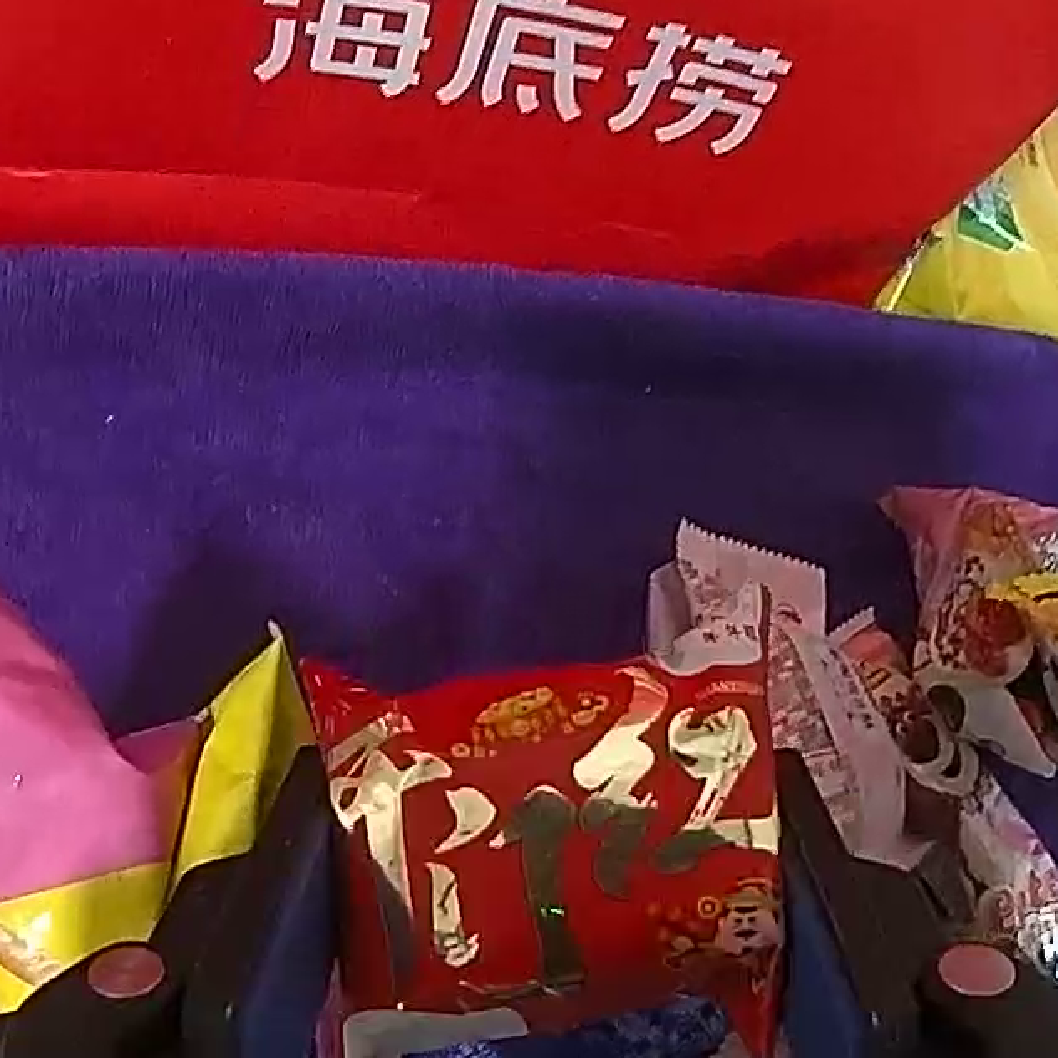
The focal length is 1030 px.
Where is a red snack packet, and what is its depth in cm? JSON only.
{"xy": [559, 842], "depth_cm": 9.8}
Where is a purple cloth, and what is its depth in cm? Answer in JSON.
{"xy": [439, 472], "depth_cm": 22.4}
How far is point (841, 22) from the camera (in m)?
0.165
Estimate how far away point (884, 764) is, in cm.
19.0
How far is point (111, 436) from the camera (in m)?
0.204
